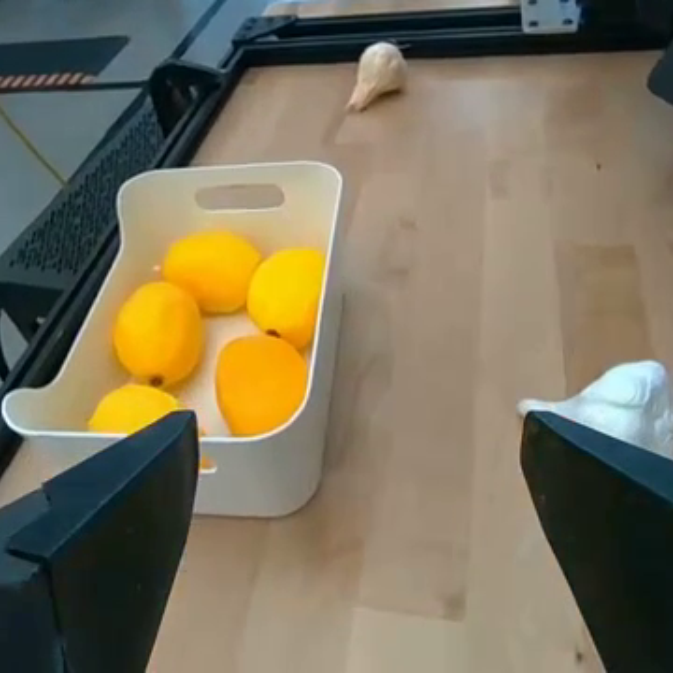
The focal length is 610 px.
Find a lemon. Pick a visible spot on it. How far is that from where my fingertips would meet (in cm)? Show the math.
Where the fingertips would meet: at (367, 448), depth ≈ 11.0 cm
Lemon: at (159, 320), depth ≈ 33.9 cm
Forward = object depth − fingertip depth = 33.9 − 11.0 = 22.9 cm
Right of the fingertips ≈ -9.5 cm
Down from the fingertips ≈ -3.1 cm
Straight-line distance = √(forward² + right² + down²) = √(22.9² + (-9.5)² + (-3.1)²) = 25.0 cm
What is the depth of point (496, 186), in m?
0.45
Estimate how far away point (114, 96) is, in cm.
260.2
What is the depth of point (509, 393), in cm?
32.8
